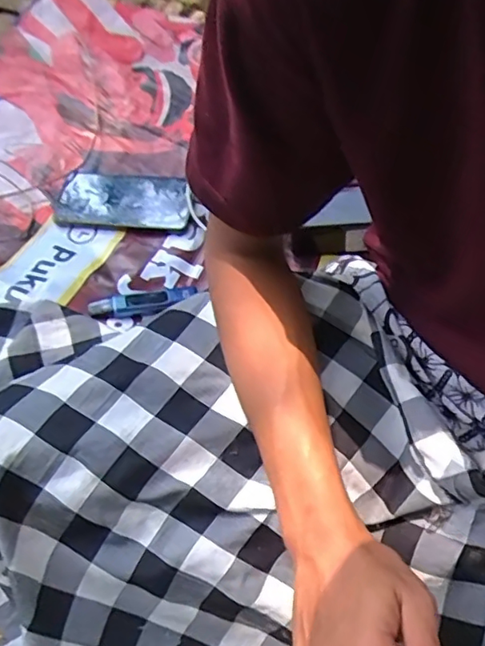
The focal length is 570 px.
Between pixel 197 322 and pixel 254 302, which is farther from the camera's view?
pixel 197 322

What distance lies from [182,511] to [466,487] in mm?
199

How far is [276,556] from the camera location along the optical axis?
0.41 meters

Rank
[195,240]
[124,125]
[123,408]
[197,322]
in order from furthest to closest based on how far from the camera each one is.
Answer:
1. [124,125]
2. [195,240]
3. [197,322]
4. [123,408]

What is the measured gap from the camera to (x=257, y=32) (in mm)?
260

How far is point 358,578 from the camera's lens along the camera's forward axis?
320 mm

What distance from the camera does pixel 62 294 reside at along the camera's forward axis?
625mm

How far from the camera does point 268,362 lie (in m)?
0.41

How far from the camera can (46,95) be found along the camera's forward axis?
2.694ft

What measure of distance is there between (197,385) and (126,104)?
0.52 metres

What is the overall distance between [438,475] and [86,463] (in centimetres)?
24.5

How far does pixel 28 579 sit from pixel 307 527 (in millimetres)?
199

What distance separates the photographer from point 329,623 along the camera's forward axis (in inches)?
12.12

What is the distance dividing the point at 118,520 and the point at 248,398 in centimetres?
12.9

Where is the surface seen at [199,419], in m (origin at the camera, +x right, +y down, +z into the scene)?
(-0.032, 0.073, 0.427)

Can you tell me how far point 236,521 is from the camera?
40.7cm

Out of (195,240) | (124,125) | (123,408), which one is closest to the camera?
(123,408)

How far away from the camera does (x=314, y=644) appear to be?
0.31 metres

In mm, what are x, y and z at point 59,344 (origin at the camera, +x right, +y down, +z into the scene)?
(-186, 22, 577)

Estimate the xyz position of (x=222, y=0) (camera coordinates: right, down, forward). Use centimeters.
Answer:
(-0.9, -14.9, 26.5)

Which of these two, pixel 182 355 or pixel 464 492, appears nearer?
pixel 464 492

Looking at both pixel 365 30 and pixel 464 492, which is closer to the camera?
pixel 365 30

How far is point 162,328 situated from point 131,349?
0.103 ft
